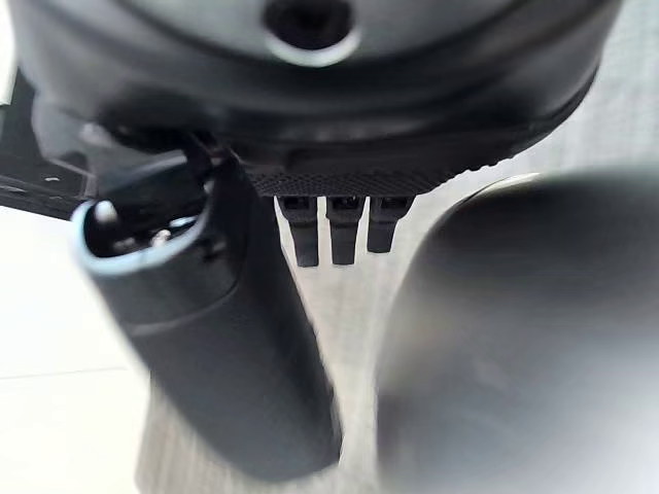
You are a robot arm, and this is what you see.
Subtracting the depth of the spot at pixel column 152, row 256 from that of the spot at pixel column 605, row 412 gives 10.8cm.
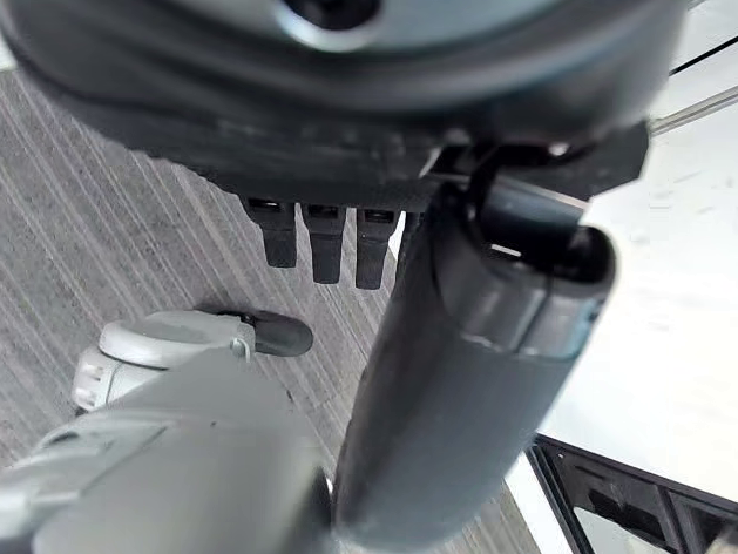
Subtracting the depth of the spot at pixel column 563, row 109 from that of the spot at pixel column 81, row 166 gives 48.5cm.
